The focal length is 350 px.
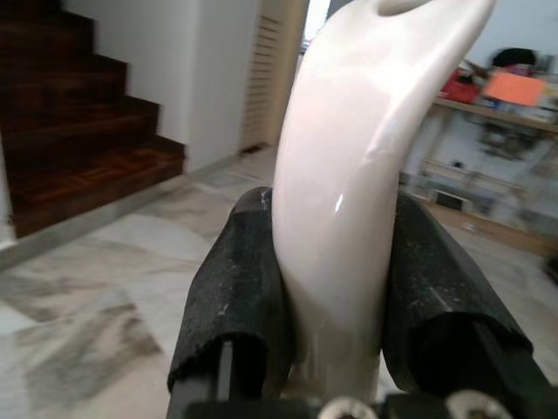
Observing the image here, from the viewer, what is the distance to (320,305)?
0.062 metres

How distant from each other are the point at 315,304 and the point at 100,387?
973 mm

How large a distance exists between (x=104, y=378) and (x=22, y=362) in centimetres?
20.0

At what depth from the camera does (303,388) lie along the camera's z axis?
0.066 meters

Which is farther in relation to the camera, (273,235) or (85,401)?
(85,401)

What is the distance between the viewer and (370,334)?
63 millimetres

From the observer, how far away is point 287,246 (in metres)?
0.062

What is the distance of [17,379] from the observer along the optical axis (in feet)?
2.695

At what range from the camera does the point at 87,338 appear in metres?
0.921

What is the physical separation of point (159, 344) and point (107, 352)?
127 mm

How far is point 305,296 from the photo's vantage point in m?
0.062

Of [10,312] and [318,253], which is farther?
[10,312]

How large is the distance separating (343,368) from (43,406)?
100.1 centimetres

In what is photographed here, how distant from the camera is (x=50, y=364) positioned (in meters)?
0.854

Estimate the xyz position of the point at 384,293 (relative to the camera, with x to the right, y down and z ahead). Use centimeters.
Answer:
(1.9, 1.5, 6.2)

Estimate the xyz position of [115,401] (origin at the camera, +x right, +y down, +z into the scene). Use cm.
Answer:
(-38.0, 45.4, 81.3)

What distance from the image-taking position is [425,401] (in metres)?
0.066

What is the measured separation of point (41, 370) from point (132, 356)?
20.0cm

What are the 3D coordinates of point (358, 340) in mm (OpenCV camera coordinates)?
(14, 24, 63)

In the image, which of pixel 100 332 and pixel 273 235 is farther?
pixel 100 332
